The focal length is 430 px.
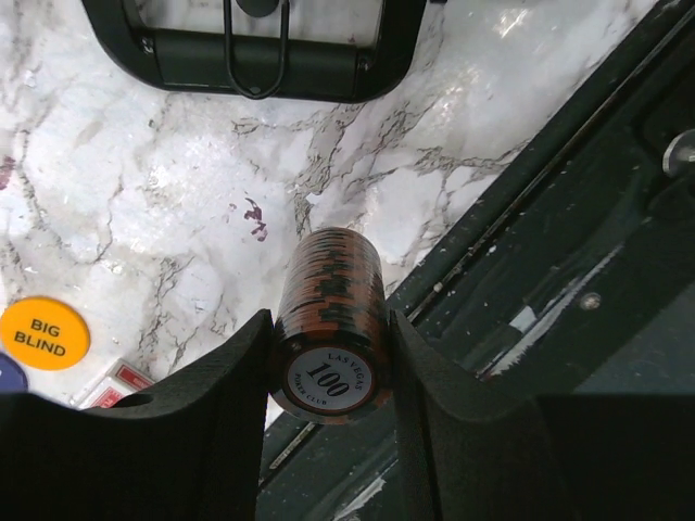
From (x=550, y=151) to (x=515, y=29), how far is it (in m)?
0.067

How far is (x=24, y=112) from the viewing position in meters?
0.208

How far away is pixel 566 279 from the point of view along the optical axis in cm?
26.4

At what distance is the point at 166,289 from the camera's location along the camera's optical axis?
0.249 m

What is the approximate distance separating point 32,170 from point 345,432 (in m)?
0.247

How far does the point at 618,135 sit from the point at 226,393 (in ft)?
0.814

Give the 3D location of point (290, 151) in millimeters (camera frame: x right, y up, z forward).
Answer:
(-32, 60, 224)

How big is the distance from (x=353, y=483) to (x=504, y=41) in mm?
305

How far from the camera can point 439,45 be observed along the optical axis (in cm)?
21.0

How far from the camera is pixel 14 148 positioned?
0.702ft

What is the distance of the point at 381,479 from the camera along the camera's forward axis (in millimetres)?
315

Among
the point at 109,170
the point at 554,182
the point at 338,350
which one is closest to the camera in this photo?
the point at 338,350

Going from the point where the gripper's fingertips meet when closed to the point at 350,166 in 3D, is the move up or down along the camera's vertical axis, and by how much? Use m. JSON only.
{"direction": "up", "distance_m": 0.072}

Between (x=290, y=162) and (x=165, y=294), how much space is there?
0.355 ft

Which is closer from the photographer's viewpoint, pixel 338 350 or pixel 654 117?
pixel 338 350

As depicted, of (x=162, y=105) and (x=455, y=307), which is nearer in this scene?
(x=162, y=105)

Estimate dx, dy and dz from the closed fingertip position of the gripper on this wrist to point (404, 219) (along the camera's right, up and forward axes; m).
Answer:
(0.037, 0.045, 0.094)

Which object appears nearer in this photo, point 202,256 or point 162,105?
point 162,105

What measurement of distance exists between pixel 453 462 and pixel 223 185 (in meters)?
0.201

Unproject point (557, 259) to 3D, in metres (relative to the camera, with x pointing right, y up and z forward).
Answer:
(0.126, 0.004, 0.259)

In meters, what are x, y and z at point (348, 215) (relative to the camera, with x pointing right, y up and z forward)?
(-0.002, 0.028, 0.240)

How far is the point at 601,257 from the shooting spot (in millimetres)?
259

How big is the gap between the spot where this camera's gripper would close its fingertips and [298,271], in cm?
2.2

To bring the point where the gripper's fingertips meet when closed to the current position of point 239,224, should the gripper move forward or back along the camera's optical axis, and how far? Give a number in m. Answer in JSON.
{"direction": "forward", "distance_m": 0.088}

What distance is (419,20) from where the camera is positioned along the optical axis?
17.5cm

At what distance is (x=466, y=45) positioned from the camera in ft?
0.690

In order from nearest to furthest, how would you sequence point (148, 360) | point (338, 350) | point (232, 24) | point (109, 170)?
point (338, 350) < point (232, 24) < point (109, 170) < point (148, 360)
